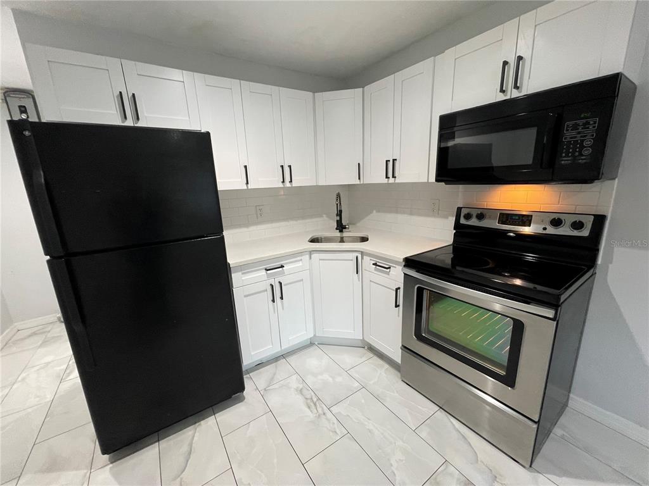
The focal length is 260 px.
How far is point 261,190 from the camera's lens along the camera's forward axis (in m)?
2.45

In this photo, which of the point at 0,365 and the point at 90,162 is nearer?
the point at 90,162

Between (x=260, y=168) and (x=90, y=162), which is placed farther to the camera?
(x=260, y=168)

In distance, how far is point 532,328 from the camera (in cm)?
115

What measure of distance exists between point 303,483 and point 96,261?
1.46m

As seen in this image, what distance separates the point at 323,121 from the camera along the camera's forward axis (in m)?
2.32

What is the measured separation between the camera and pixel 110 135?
1163mm

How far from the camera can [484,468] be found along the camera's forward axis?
4.25ft

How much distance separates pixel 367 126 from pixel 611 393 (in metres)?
2.35

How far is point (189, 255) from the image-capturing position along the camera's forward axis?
4.66 ft

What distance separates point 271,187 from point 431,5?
1661mm

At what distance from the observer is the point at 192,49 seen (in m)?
2.01

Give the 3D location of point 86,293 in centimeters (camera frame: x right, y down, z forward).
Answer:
(-111, 24, 121)

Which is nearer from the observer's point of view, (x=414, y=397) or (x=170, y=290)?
(x=170, y=290)

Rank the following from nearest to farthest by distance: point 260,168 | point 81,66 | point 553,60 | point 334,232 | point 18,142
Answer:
point 18,142, point 553,60, point 81,66, point 260,168, point 334,232

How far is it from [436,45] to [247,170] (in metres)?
1.71

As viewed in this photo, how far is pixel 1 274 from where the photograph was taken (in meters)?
2.65

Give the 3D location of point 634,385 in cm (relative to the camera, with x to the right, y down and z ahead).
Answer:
(166, 77, 139)

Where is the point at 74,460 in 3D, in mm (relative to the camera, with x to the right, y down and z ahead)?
(-1382, 1204, 1435)

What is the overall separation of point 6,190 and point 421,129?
3.97 metres

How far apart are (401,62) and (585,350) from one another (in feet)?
7.94

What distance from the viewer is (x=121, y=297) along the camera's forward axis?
1283 mm

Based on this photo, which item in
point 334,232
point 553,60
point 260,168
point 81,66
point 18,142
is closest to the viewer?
point 18,142
